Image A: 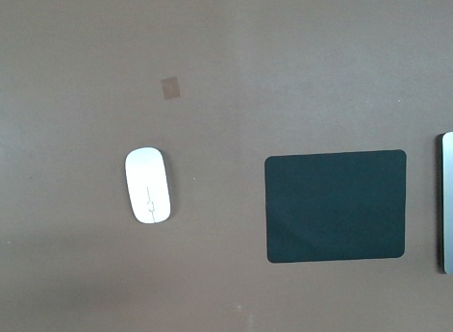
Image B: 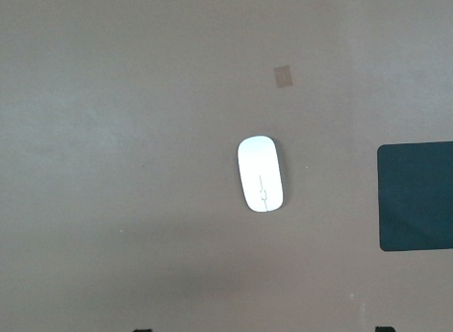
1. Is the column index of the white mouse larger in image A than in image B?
No
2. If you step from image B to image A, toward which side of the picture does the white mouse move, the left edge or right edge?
Left edge
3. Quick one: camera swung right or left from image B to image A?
Right
